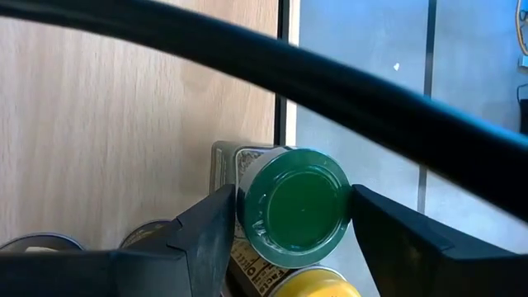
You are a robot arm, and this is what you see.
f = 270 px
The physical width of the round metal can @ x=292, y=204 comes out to 41 millimeters.
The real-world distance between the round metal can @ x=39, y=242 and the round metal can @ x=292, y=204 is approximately 151 millimeters.
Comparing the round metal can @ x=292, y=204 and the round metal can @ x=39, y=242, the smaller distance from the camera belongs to the round metal can @ x=292, y=204.
